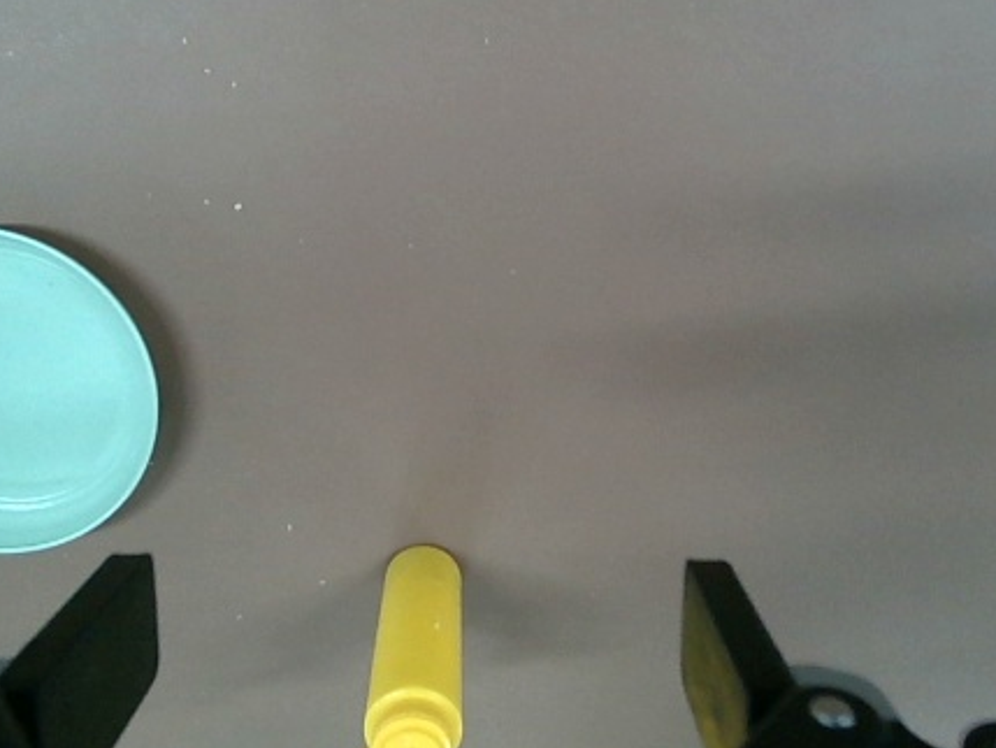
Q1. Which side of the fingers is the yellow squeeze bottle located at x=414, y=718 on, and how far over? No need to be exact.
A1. left: 2 cm

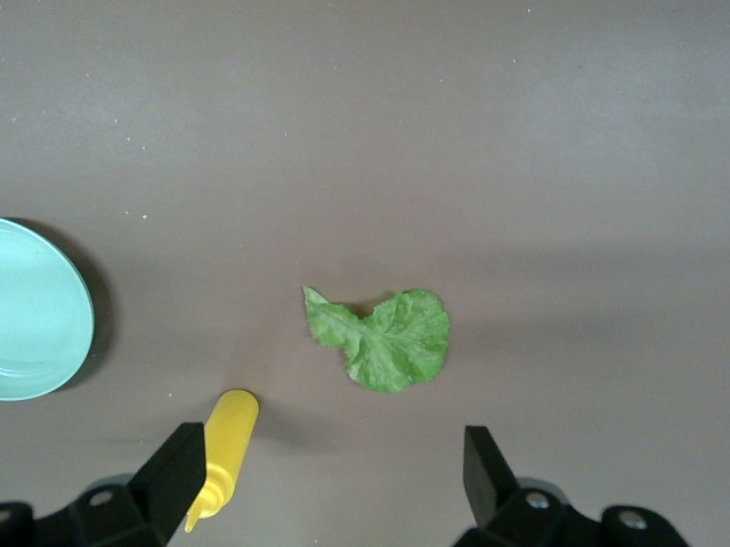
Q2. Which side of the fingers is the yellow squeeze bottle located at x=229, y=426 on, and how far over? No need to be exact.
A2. left: 12 cm

